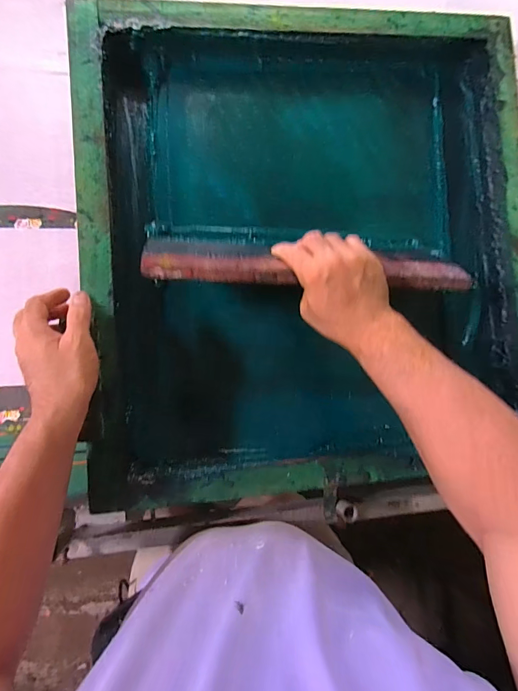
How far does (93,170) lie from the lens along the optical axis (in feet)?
1.570

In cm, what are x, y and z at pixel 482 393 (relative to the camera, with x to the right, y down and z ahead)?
(20.4, 4.7, 36.1)

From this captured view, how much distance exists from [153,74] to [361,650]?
0.683m

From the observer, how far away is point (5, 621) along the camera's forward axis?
29.2cm

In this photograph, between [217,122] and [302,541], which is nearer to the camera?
[302,541]

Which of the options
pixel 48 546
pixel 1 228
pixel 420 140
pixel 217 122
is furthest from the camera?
pixel 420 140

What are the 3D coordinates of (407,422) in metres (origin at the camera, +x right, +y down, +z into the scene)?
(0.149, 0.081, 0.389)

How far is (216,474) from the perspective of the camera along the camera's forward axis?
45.7 centimetres

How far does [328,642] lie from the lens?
249 mm

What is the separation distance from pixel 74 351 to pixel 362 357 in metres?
0.301

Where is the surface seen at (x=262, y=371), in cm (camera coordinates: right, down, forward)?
(0.3, 4.2, 54.9)

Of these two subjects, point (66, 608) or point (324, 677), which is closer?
point (324, 677)

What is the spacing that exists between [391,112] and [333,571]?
0.643m

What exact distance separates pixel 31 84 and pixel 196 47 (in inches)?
9.12

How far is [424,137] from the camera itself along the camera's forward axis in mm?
625

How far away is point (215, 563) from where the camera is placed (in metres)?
0.368

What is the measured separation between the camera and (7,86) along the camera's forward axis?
0.510 m

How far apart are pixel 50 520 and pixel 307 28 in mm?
698

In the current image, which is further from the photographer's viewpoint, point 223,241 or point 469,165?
point 469,165

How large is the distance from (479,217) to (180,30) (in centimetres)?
50.8

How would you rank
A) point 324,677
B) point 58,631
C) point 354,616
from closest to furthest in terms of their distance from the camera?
point 324,677 → point 354,616 → point 58,631

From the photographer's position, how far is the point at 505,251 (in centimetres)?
58.6

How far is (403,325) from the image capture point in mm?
412
